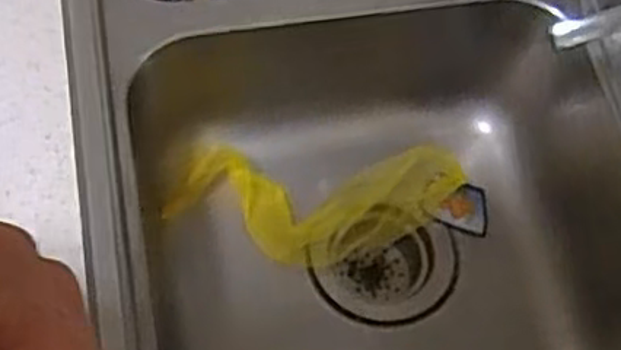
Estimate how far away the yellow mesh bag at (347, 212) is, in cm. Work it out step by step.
Endpoints: (162, 202), (450, 204)
Actual span ~ 22.3 cm
Span in the image = sqrt((450 - 162)**2 + (204 - 202)**2) = 288 px
Focal length ~ 910 px
Depth = focal length * actual span / span in the image = 910 * 22.3 / 288 = 70.5 cm
